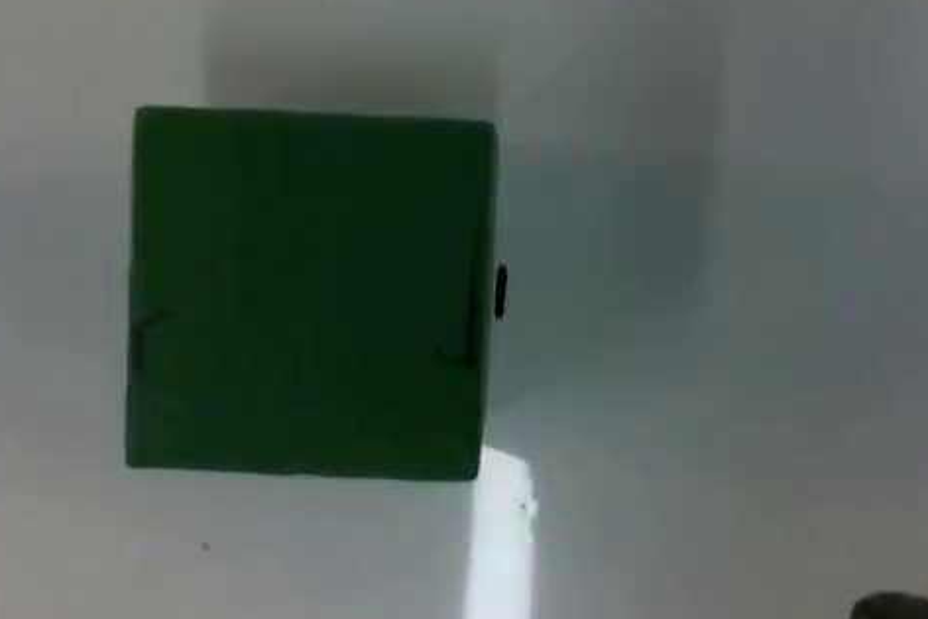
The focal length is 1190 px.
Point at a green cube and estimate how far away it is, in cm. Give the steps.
Location: (311, 291)
Endpoints: (312, 473), (321, 112)
Apparent span = sqrt((321 - 312)**2 + (473 - 112)**2) = 361 px
Actual span ~ 5.1 cm
Depth = focal length * actual span / apparent span = 1190 * 5.1 / 361 = 16.8 cm
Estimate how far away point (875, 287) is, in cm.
21.4
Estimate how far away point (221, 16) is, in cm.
21.6
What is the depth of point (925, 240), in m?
0.21
